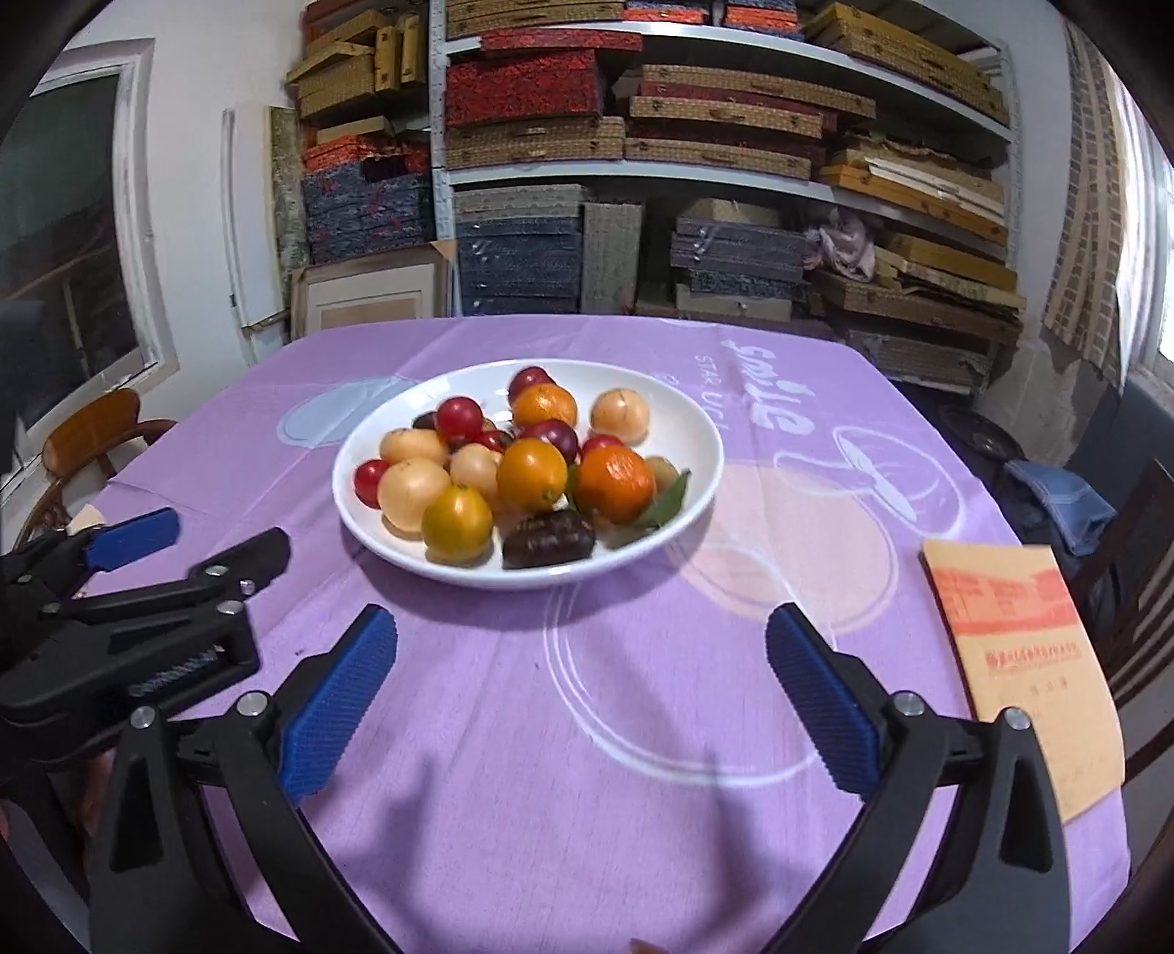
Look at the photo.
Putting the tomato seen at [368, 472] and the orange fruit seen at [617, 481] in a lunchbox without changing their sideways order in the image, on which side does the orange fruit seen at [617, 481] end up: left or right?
right
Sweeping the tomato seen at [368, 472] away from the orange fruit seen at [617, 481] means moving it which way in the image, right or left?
left
